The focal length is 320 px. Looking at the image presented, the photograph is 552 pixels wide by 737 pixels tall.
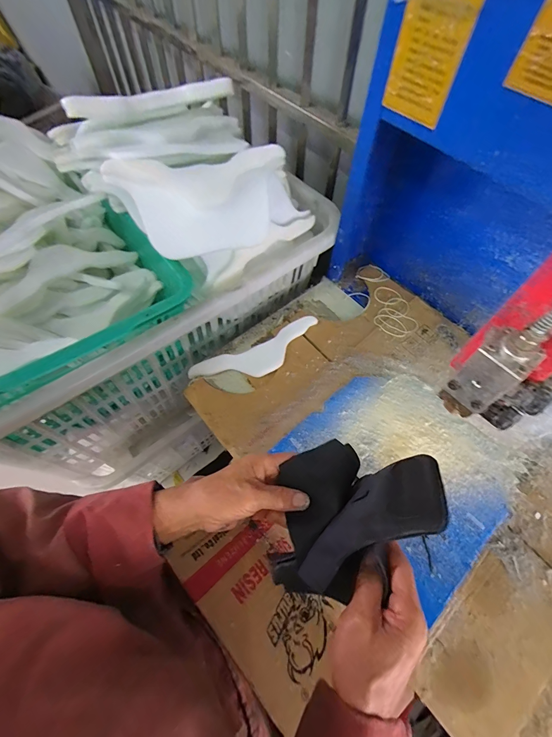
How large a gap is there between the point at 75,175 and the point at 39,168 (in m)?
0.134

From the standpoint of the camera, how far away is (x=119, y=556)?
31.4 centimetres

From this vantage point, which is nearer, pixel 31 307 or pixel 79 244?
pixel 31 307

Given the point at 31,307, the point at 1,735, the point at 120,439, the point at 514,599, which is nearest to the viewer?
the point at 1,735

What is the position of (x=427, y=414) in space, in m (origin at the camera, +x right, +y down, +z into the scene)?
(0.253, 0.076, 0.540)

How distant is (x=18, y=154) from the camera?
558mm

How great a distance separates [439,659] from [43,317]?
0.757 meters

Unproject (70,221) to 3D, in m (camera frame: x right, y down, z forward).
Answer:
(-0.400, -0.286, 0.632)

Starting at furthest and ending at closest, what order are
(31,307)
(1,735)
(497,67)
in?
(31,307) > (497,67) > (1,735)

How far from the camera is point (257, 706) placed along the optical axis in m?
0.375

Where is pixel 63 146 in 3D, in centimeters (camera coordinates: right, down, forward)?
(-36.8, -38.4, 55.9)

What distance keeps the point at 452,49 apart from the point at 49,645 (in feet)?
2.066

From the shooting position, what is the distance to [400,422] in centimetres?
52.9

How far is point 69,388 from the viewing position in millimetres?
438

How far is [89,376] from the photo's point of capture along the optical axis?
0.447 meters

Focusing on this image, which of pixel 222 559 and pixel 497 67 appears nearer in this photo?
pixel 497 67

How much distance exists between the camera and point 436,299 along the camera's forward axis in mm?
640

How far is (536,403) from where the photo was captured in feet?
0.808

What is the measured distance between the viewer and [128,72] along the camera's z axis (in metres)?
1.193

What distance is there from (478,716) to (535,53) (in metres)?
0.683

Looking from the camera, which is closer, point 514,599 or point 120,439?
point 514,599

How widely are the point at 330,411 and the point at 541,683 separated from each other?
40.8cm

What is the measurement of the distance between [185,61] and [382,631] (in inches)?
51.72
